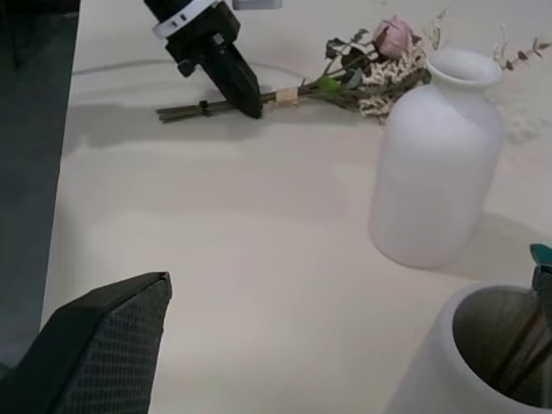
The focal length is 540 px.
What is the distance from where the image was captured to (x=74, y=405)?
2.48 inches

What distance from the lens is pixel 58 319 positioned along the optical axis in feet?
0.245

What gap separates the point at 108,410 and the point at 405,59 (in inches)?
19.08

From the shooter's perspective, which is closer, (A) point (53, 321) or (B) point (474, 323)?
(A) point (53, 321)

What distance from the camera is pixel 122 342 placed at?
3.08 inches

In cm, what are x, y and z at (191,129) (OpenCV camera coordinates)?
(-7.9, -7.3, 52.3)

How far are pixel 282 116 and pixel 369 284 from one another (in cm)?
22.6

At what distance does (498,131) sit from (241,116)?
0.274 meters

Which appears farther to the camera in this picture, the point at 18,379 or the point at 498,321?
the point at 498,321

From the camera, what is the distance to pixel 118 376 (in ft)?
0.249

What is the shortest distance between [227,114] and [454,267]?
0.271 metres

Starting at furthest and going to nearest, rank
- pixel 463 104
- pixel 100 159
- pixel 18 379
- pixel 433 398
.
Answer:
pixel 100 159
pixel 463 104
pixel 433 398
pixel 18 379

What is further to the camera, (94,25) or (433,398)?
(94,25)

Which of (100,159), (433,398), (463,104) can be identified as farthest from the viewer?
(100,159)

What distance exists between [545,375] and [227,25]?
0.384 metres

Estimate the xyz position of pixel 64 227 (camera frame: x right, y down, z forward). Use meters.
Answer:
(-0.159, 0.016, 0.418)

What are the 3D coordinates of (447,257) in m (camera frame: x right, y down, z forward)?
(0.125, 0.037, 0.384)

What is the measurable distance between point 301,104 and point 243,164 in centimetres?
11.5

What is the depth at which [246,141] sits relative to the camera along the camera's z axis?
0.510 m

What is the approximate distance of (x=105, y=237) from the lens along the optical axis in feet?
1.358

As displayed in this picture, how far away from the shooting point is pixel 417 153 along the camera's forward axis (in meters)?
0.340

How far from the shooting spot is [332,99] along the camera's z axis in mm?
533

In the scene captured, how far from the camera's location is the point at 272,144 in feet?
1.670
